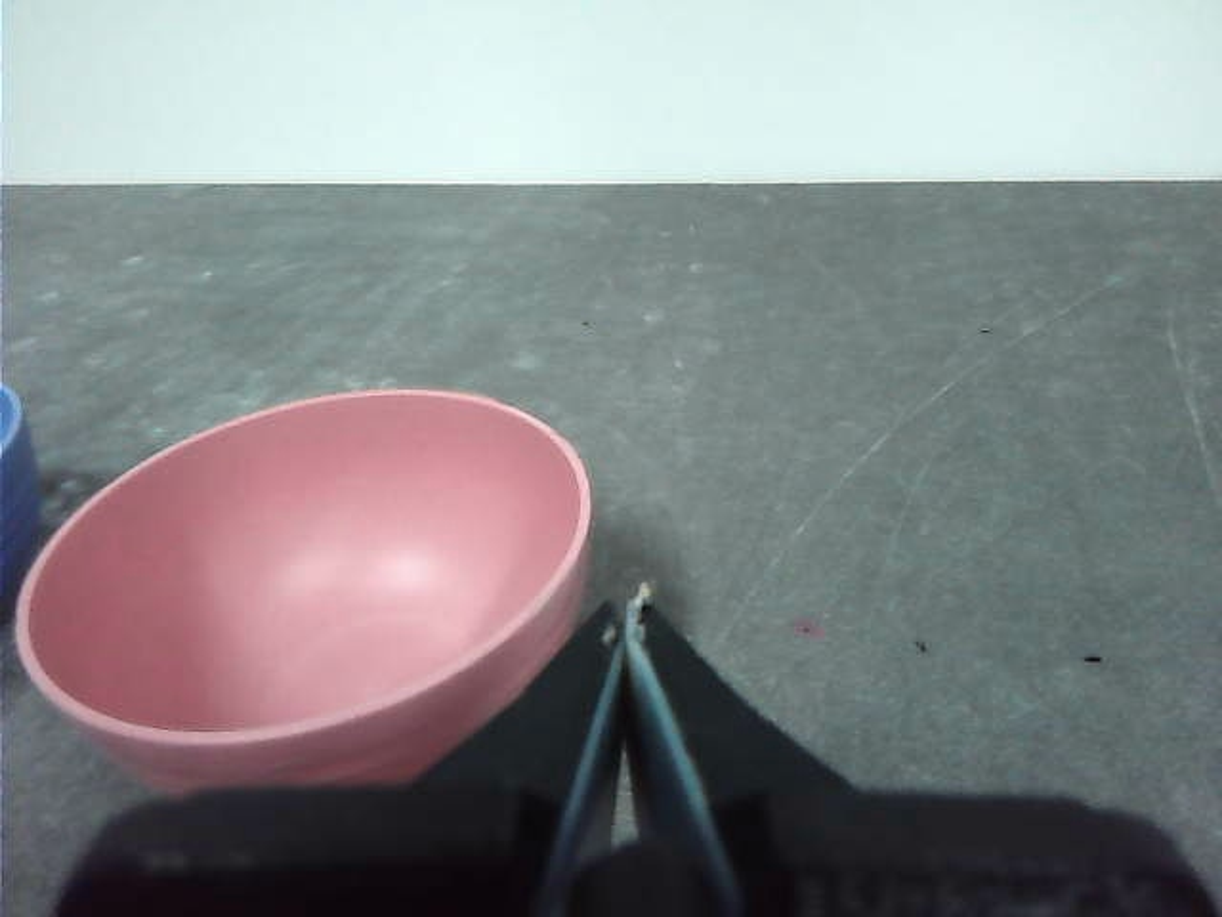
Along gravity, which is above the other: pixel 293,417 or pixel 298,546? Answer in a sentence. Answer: Pixel 293,417 is higher.
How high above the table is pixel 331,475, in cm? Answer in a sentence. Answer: Its height is 4.7 cm.
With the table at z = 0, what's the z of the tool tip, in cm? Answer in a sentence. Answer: The drop is 12.0 cm.
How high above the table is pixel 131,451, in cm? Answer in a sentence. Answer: Its height is 0.0 cm.
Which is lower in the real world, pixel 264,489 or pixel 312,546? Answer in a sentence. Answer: Pixel 312,546 is lower.
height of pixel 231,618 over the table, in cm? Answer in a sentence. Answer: Its height is 2.2 cm.
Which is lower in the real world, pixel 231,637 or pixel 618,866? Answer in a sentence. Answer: It's pixel 231,637.
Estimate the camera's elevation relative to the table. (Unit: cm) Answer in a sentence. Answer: It's 21.6 cm up.
